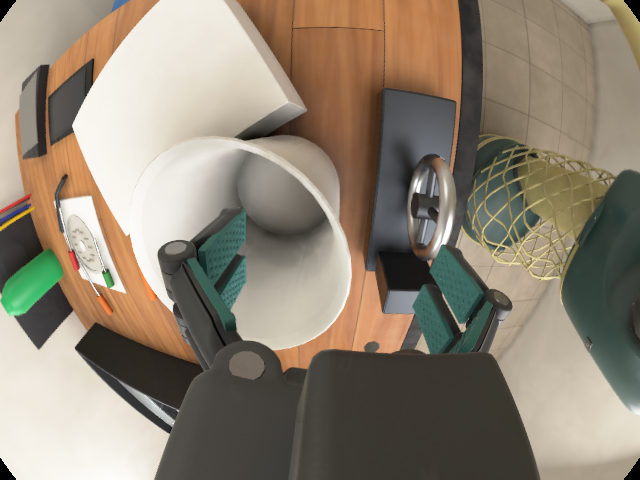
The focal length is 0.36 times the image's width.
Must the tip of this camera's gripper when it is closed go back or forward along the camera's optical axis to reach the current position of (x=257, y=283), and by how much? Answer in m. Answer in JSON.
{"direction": "forward", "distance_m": 0.134}

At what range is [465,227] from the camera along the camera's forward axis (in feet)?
3.098

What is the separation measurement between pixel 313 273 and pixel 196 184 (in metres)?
0.159

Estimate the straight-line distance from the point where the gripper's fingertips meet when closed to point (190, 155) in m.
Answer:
0.127

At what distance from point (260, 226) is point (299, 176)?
27.3 cm

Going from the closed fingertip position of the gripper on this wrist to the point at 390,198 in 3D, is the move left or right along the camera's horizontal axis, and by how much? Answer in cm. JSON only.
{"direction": "right", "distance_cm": 8.0}

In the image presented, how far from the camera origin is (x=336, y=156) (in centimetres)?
32.1

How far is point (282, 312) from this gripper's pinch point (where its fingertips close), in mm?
114

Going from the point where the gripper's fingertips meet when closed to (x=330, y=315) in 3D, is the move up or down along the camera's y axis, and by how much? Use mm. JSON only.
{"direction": "down", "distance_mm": 43}

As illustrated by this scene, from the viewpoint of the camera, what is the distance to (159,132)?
0.195 meters

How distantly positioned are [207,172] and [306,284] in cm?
16.2

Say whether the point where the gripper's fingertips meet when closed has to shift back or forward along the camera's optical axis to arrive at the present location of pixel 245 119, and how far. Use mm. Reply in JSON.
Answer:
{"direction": "forward", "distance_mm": 53}

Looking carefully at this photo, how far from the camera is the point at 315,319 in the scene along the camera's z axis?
18.4 centimetres

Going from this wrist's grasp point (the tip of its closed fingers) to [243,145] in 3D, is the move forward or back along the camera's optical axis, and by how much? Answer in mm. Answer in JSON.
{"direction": "back", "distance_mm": 21}

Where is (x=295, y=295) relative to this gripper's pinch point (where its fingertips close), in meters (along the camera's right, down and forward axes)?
(-0.037, 0.043, 0.101)

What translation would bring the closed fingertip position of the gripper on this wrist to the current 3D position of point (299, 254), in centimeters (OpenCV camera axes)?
(-4.0, 0.5, 18.2)

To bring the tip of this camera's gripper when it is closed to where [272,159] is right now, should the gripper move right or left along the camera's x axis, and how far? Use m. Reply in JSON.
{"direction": "left", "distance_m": 0.038}

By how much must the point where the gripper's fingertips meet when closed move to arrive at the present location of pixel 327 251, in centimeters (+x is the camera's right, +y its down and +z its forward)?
(-0.4, -0.2, 11.5)

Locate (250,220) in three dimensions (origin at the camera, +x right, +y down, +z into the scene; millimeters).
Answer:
(-113, -32, 368)

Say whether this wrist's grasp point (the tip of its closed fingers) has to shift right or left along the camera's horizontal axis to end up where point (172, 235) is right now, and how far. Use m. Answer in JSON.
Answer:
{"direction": "left", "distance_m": 0.159}
